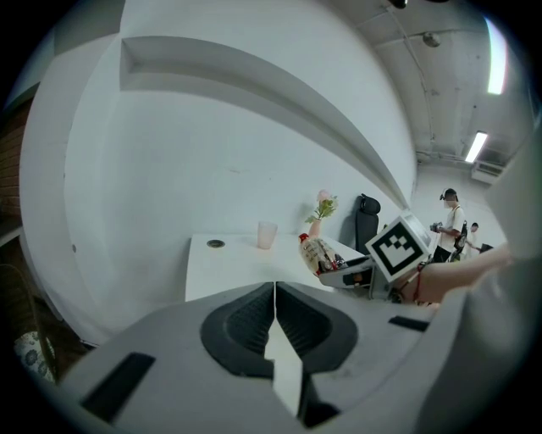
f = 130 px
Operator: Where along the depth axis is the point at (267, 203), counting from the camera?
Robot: About 0.640 meters
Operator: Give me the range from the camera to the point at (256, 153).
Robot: About 0.549 meters
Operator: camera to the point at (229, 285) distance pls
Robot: About 0.282 meters
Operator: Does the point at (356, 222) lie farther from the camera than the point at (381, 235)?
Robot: Yes
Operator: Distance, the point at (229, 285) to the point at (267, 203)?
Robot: About 0.436 meters
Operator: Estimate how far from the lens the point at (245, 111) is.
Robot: About 0.469 meters
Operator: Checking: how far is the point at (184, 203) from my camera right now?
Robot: About 0.460 meters
